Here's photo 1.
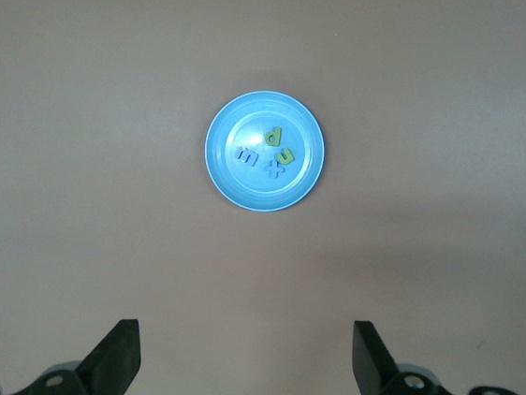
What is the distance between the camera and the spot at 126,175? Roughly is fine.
about 65 cm
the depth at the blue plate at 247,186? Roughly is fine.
about 63 cm
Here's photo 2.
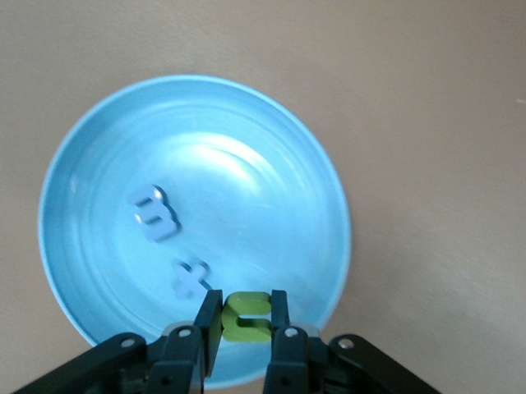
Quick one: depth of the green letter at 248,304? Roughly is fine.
about 15 cm
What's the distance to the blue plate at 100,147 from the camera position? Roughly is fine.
about 21 cm
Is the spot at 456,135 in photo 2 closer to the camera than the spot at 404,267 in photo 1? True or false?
true
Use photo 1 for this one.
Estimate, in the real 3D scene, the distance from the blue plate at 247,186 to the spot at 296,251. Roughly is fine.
about 14 cm
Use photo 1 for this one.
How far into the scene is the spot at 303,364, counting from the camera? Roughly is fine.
about 66 cm
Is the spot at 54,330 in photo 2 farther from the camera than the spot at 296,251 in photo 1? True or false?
false
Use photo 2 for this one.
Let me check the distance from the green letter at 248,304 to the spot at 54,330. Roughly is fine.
about 18 cm
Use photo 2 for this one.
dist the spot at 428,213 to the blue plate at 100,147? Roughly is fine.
about 22 cm
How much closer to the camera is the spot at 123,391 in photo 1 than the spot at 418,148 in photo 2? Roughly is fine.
7 cm
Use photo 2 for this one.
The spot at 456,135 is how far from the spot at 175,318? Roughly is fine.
about 22 cm
